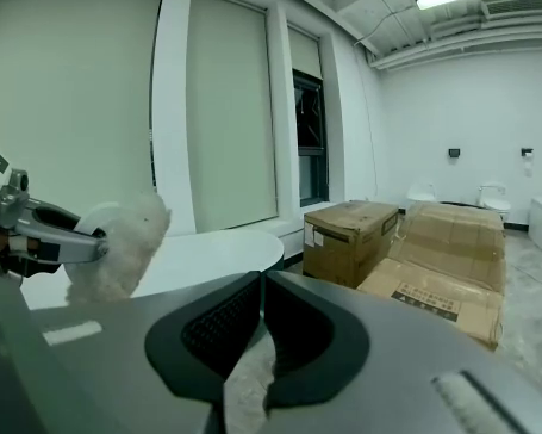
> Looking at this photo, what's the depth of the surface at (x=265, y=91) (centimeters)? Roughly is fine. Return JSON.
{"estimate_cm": 132}
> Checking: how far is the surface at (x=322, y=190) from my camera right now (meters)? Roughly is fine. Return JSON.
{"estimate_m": 2.11}
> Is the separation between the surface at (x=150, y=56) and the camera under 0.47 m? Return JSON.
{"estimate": false}
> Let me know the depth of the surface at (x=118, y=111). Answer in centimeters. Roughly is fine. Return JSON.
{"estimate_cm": 78}
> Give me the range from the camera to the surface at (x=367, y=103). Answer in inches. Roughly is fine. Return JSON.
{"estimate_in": 78}
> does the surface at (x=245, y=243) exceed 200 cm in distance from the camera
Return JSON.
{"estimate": false}
